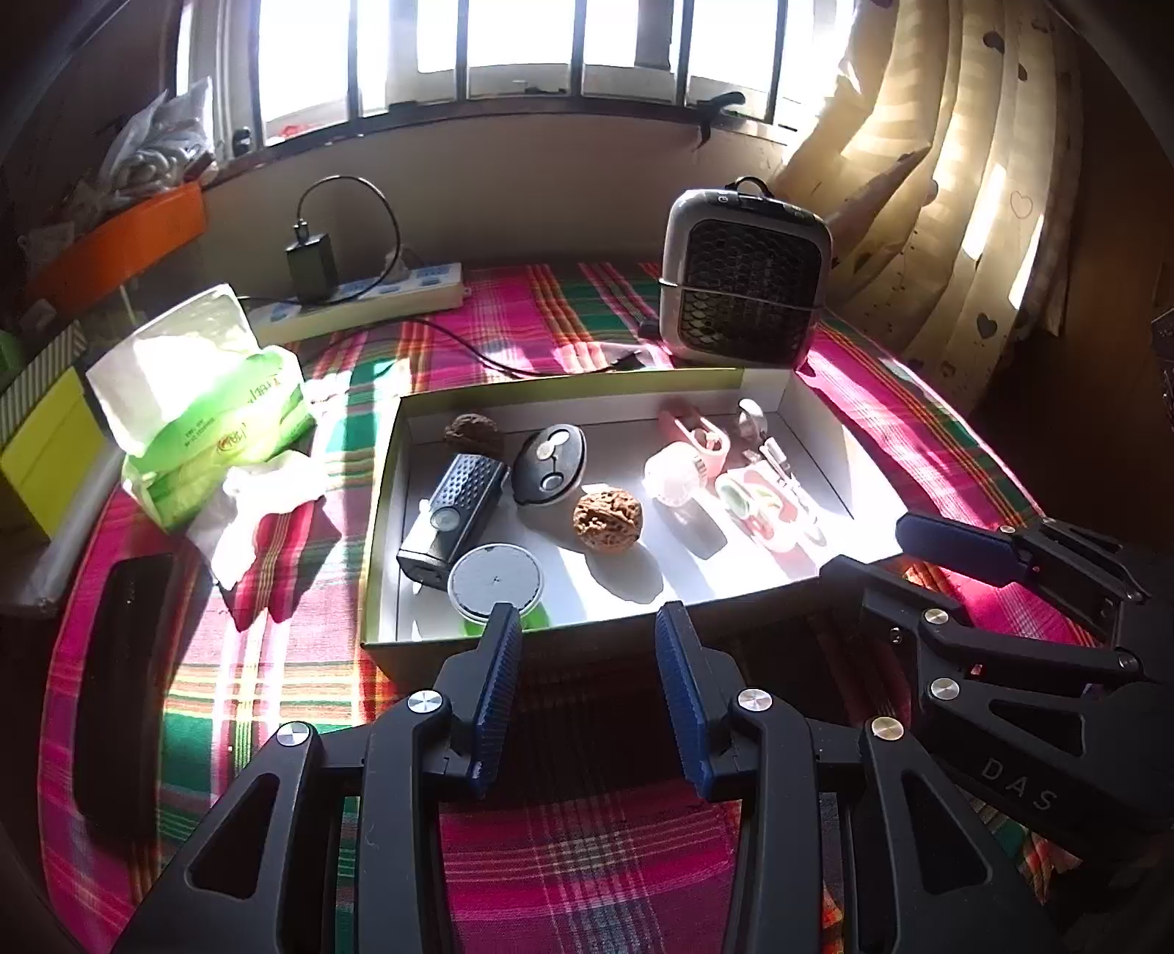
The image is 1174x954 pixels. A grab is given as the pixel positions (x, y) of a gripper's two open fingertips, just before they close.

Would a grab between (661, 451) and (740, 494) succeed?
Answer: No

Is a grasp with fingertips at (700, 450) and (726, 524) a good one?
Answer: No

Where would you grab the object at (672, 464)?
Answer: [[630, 467], [713, 512]]

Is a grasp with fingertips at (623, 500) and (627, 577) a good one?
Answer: Yes

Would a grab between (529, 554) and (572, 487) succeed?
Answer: No

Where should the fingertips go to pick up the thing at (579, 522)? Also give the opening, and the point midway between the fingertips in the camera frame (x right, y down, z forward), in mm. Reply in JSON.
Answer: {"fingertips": [[535, 505], [685, 568]], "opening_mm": 76, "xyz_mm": [9, 17, 205]}

